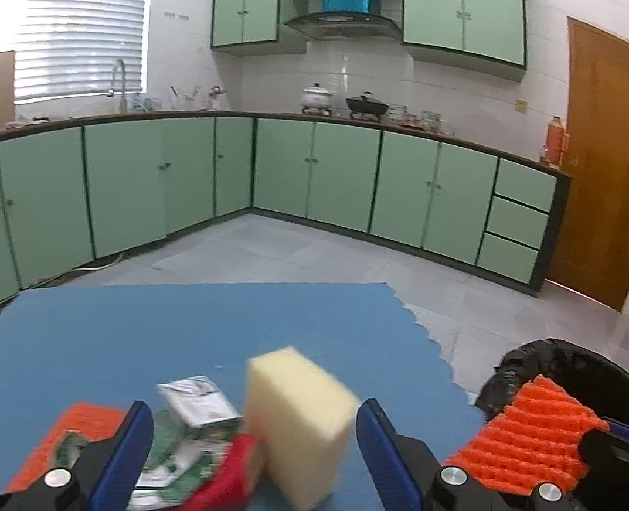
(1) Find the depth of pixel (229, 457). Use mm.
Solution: 185
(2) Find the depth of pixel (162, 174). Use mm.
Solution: 1812
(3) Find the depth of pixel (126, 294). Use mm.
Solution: 440
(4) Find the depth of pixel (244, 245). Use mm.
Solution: 2041
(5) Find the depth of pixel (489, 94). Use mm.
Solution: 2141
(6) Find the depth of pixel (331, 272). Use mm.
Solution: 1834
